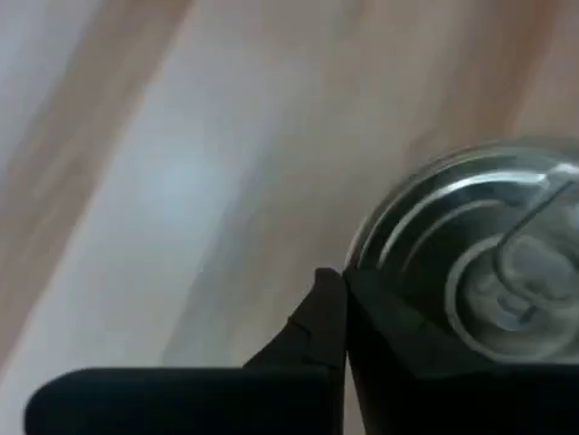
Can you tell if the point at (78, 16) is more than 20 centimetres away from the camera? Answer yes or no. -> no
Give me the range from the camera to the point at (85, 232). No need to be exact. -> 12 centimetres
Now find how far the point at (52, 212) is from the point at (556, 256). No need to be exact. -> 16 centimetres
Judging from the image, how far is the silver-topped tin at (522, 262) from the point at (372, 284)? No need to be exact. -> 6 centimetres
